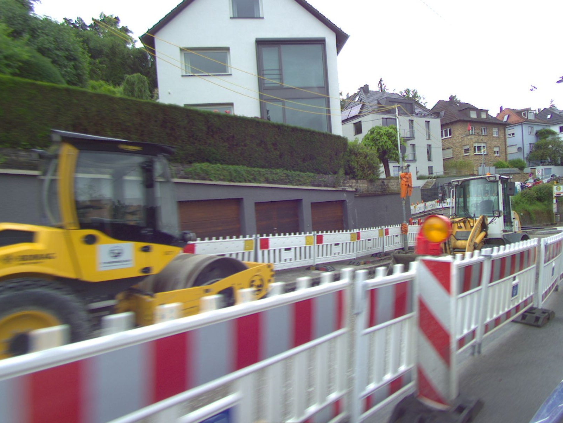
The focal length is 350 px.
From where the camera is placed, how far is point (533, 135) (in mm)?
60026

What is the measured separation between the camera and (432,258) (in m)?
7.96

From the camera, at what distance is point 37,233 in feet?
13.0

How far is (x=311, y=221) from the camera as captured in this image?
42.4ft

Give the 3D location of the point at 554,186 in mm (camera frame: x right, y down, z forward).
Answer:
(27208, -2410, 33833)

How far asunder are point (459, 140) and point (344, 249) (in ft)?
158

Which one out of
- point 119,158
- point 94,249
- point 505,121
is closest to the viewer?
point 94,249

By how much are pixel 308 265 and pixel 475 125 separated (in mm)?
52547

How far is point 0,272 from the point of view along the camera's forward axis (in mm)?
3589

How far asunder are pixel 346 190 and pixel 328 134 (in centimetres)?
231

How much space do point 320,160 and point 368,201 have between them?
322 cm

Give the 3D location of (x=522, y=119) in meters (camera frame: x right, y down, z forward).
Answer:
(42.19, -15.41, 59.48)

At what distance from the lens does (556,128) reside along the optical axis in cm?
6014

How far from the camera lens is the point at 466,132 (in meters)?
51.1

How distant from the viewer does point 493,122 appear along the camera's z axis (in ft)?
179

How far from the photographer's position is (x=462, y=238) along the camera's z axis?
8.66 meters

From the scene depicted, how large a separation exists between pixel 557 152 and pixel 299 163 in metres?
61.9

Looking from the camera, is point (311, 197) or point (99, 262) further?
point (311, 197)

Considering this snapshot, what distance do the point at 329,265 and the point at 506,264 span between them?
451cm

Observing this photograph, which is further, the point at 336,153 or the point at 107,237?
the point at 336,153

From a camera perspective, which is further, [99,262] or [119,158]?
[119,158]

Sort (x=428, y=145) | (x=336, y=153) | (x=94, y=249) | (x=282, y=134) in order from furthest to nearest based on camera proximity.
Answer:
(x=428, y=145), (x=336, y=153), (x=282, y=134), (x=94, y=249)

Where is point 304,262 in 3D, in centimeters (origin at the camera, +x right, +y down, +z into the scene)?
(71, 145, 1039)
